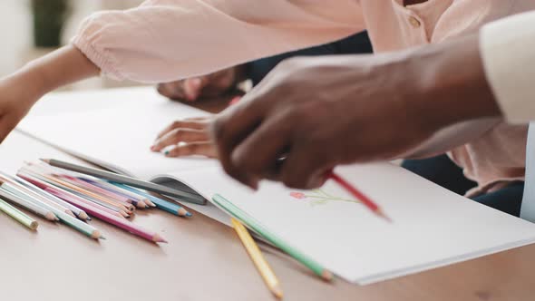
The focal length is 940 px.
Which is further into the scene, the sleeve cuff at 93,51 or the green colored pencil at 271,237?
the sleeve cuff
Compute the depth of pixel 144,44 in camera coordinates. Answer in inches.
43.9in
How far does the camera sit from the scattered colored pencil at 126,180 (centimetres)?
99.2cm
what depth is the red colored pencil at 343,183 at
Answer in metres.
0.679m
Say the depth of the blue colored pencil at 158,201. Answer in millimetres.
956mm
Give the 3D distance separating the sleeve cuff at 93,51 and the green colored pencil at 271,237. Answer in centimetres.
36.6cm
